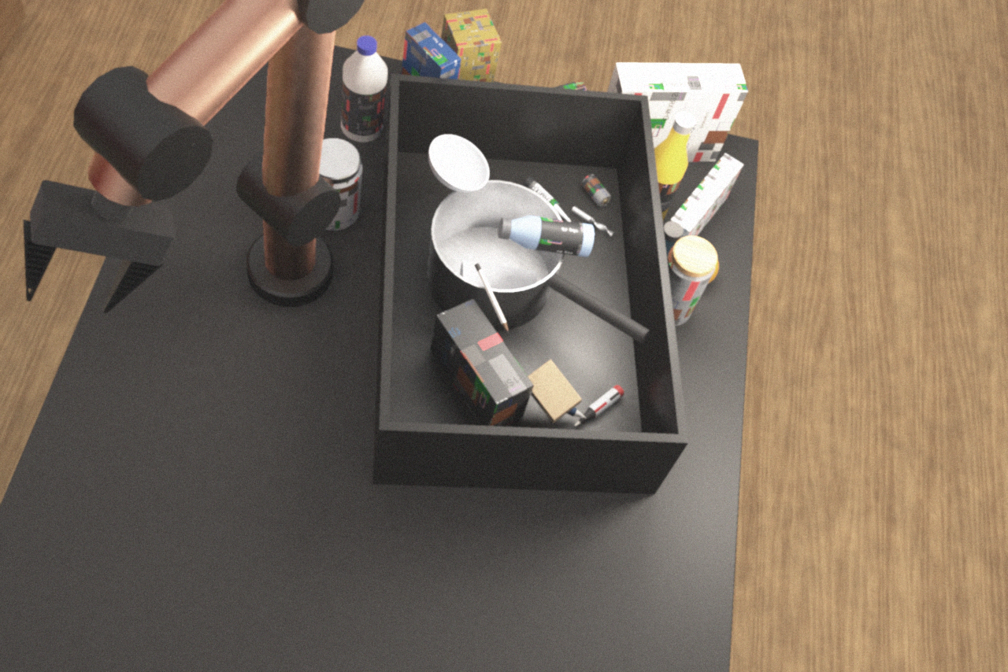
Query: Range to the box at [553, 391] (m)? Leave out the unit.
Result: 1.62
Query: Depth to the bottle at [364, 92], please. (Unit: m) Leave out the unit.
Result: 1.80
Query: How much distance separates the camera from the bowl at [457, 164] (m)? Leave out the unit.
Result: 1.74
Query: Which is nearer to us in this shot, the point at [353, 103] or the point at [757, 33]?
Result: point at [353, 103]
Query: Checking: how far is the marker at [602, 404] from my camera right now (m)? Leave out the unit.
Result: 1.68
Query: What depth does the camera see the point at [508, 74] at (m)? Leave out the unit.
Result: 3.18
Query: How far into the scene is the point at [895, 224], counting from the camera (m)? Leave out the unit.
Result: 3.10
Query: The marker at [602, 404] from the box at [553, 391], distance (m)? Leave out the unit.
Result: 0.10
